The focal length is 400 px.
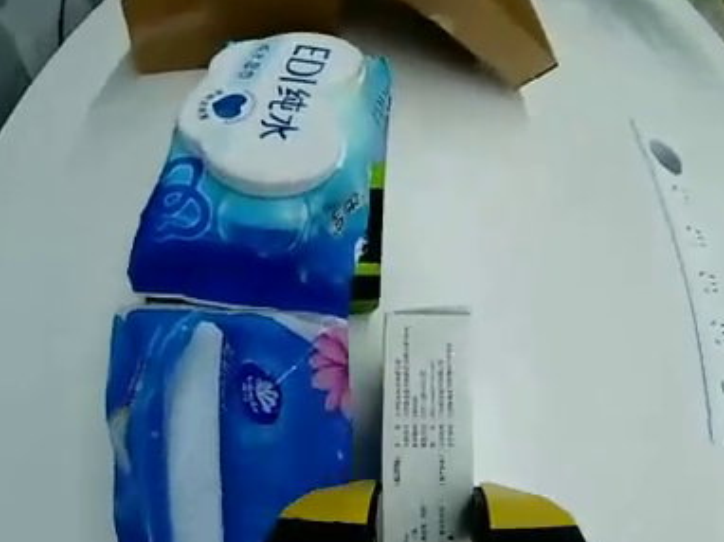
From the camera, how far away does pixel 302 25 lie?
22.6cm

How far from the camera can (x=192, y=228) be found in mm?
138

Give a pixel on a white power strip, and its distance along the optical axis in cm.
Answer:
[694, 289], 22.4 cm

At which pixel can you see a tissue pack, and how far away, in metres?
(211, 427), 0.108 metres

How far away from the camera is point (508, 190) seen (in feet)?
0.77

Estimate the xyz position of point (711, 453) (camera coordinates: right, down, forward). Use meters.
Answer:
(0.231, 0.123, 0.171)

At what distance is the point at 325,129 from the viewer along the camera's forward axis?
0.15m

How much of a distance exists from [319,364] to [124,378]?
7.3 cm

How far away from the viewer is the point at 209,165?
139mm

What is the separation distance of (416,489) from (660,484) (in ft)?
0.59

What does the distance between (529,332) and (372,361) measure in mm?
85

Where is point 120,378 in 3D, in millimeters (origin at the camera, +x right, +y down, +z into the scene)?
(-90, 36, 124)

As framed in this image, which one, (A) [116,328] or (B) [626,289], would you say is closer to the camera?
(A) [116,328]

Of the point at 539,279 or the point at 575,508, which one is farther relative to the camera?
the point at 539,279

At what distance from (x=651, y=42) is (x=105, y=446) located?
0.73 m

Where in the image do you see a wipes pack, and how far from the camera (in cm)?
[268, 175], 13.6 cm

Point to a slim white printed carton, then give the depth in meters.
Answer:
(429, 459), 0.106 meters

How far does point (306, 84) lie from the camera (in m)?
0.16

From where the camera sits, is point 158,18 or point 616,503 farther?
point 158,18

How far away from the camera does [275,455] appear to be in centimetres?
11.3

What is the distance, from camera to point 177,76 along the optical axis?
250 millimetres
